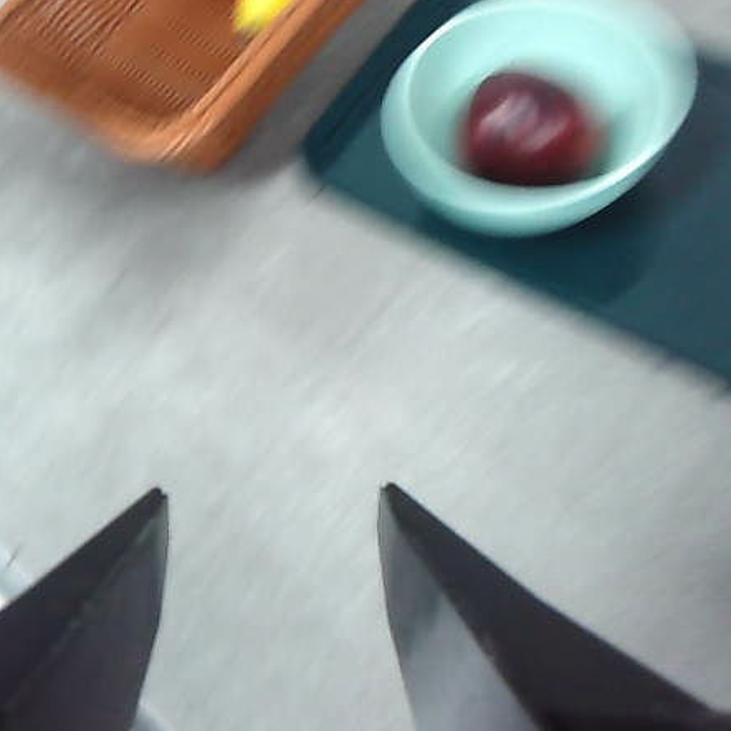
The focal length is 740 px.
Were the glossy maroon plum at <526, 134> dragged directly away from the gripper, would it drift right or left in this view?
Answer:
right
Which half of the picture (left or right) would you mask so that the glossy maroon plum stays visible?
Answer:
left
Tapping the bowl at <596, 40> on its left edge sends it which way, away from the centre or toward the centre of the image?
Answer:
away from the centre
